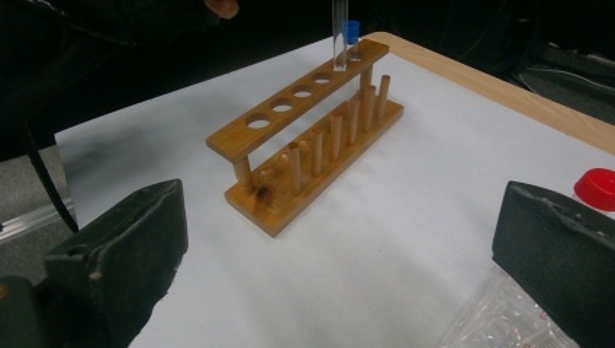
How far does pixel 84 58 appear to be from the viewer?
276 millimetres

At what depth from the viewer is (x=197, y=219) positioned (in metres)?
0.305

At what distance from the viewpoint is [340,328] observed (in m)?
0.231

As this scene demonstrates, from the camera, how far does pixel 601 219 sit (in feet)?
0.210

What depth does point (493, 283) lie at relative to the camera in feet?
0.816

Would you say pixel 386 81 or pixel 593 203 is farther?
pixel 386 81

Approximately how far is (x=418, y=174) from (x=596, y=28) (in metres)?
2.092

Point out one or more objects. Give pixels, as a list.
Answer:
- wooden rack (305, 145)

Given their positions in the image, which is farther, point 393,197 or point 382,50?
point 382,50

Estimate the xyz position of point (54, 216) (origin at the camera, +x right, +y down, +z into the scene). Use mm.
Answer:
(-933, 160, 1156)

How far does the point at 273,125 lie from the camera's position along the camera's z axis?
0.870 feet

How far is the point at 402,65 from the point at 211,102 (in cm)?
30.3

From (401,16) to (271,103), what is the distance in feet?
4.722

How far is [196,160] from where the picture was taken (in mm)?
366

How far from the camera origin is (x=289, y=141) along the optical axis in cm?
38.0

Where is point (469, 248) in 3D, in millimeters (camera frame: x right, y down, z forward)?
(141, 65, 272)

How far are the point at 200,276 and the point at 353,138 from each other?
0.663 ft

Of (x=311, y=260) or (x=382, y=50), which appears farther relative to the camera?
(x=382, y=50)
